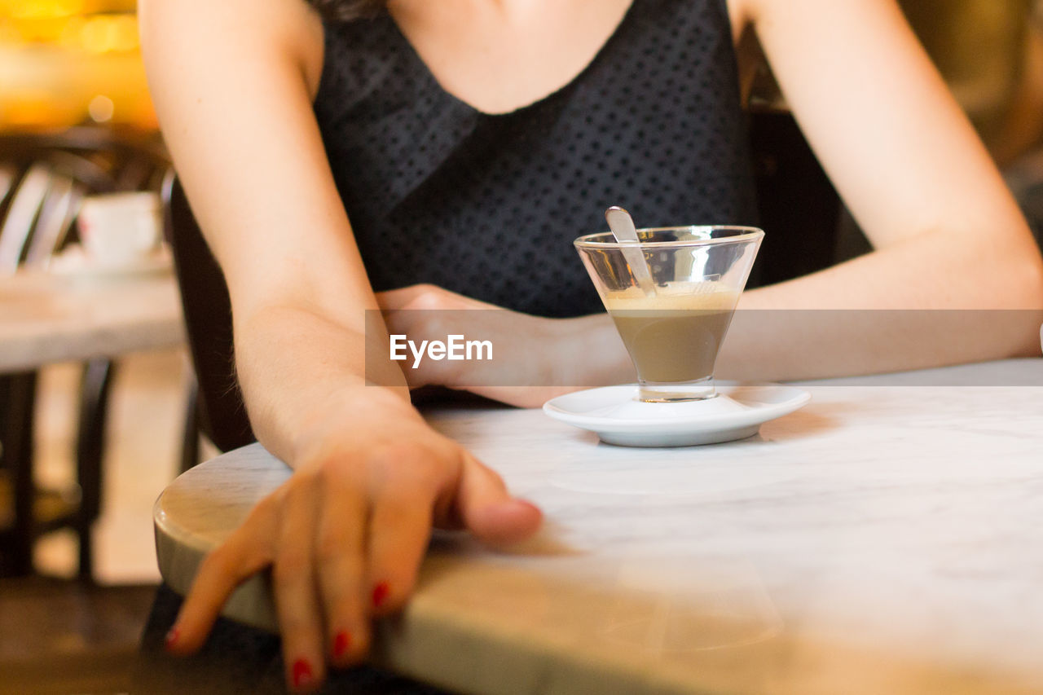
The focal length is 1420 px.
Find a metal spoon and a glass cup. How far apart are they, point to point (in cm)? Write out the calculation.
Metal spoon: at (630, 246), depth ~ 65.9 cm
Glass cup: at (671, 301), depth ~ 67.5 cm
Offset in the image plane ~ 3.2 cm
Depth offset = 67.5 - 65.9 = 1.6 cm
Distance = sqrt(offset in the image plane**2 + depth offset**2) = sqrt(3.2**2 + 1.6**2) = 3.6 cm
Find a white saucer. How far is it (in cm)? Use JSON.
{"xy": [675, 416], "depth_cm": 63.8}
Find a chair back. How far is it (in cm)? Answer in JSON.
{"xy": [205, 324], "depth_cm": 93.8}
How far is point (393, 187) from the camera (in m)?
0.987
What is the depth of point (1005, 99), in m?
1.256
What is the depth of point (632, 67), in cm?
104.1
